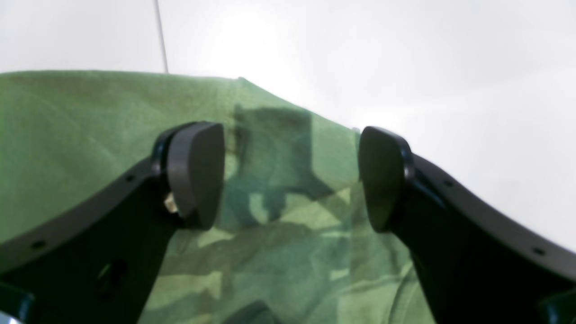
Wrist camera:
Is distance camera to the cloth at pixel (90, 126) smaller than 10 in? Answer yes or no. Yes.
Depth of point (244, 182) from the viewer? I need it in inches. Number only. 4.8
Can you tell if point (517, 162) is closer to the camera than point (330, 24)? Answer yes or no. No.
Give the 3D distance separating the cloth at pixel (90, 126) and point (267, 281). I need it in inches. Number only. 4.6
What depth does the camera see point (533, 39) at? I need it in inches. Number only. 4.6
What depth does the camera see point (267, 281) at? I need it in inches. Number only. 5.4
Camera-to-point (214, 29) range? I need it in inches. Number only. 4.1
